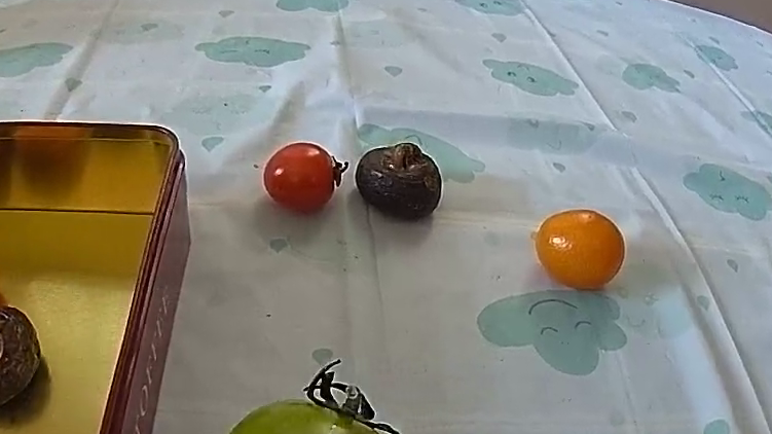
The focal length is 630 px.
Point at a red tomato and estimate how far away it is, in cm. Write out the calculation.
Location: (301, 176)
Edges: (267, 158), (333, 194)
Apparent size = √((333 - 267)² + (194 - 158)²) = 75 px
Actual size ≈ 3.3 cm
Distance = focal length × actual size / apparent size = 630 × 3.3 / 75 = 27.7 cm
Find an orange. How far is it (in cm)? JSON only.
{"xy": [579, 249], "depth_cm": 24.7}
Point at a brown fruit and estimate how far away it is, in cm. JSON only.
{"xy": [399, 182], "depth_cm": 27.1}
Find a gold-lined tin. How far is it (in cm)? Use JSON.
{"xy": [156, 258], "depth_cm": 19.8}
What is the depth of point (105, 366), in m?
0.22
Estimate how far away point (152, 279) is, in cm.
19.2
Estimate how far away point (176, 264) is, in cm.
23.4
